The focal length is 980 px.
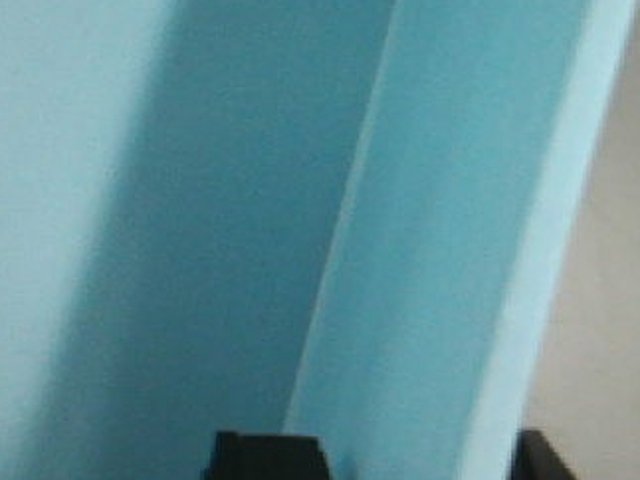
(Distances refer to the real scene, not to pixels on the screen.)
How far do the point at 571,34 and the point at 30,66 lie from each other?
123 mm

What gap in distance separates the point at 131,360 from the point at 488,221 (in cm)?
9.9

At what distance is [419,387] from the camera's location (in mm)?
105

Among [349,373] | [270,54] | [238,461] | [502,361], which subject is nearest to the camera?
[502,361]

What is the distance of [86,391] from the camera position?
18.3cm

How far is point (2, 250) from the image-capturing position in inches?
7.26

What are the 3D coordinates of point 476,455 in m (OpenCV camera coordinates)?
(0.013, 0.018, 0.081)

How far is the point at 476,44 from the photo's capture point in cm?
13.1

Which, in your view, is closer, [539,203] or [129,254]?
[539,203]

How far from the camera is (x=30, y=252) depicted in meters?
0.184

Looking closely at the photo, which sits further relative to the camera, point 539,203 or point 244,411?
point 244,411

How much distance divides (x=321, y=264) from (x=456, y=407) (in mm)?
99

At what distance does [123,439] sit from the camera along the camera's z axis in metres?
0.183

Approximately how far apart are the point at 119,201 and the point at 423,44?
0.064 m

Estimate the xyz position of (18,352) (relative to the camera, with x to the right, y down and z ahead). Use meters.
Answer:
(-0.055, 0.020, 0.184)

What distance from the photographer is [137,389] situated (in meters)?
0.183

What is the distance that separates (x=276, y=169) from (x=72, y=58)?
4.3 cm

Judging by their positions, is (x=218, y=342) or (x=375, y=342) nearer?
(x=375, y=342)

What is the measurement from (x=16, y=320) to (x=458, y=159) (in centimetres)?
9.7

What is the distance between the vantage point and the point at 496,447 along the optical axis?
82 millimetres

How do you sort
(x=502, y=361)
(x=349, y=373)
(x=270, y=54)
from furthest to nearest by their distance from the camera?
(x=270, y=54) > (x=349, y=373) > (x=502, y=361)

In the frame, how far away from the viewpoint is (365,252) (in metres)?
0.164

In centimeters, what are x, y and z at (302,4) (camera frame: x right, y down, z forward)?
(-0.3, -4.7, 19.5)
